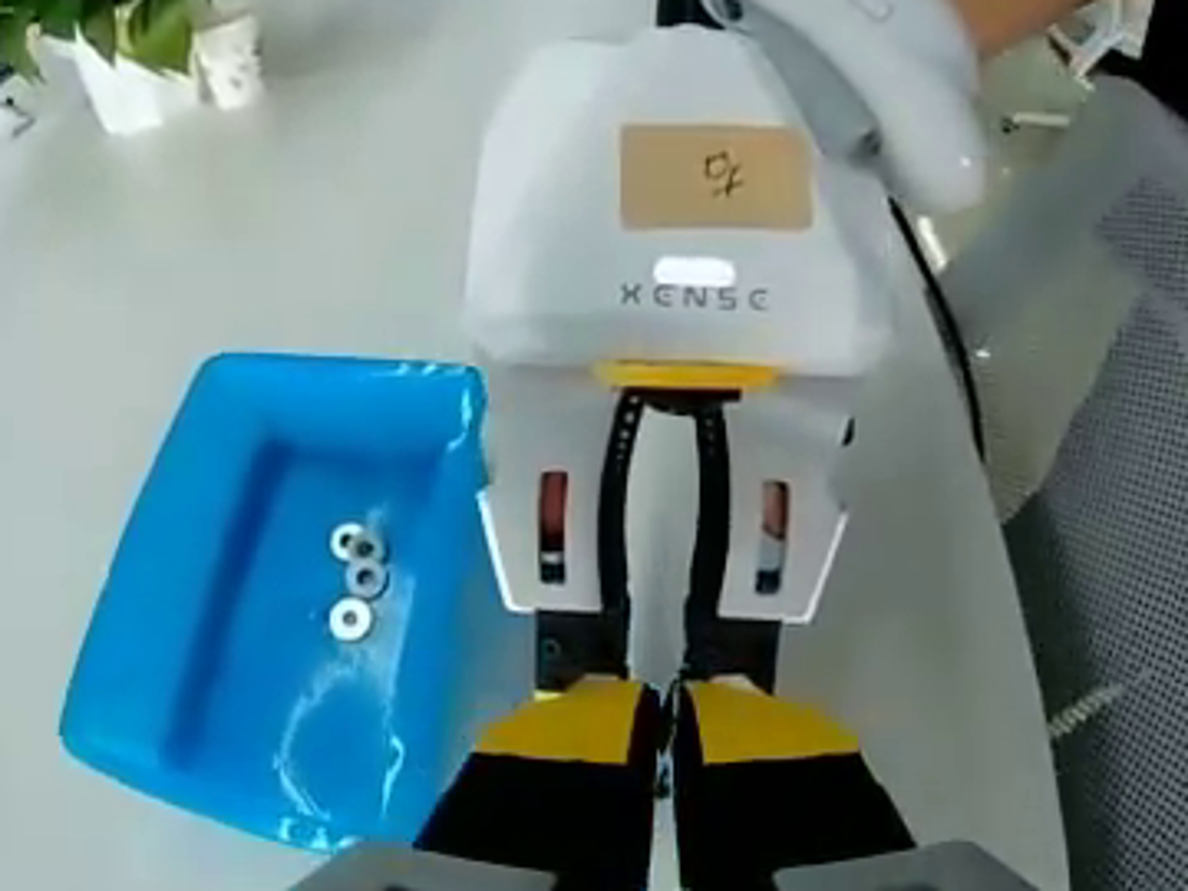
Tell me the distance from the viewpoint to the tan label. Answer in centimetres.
9.1 cm
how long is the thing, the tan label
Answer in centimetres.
2.6 cm
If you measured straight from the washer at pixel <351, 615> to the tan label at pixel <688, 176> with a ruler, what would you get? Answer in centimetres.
20.9 cm
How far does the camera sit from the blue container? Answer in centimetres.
19.4 cm
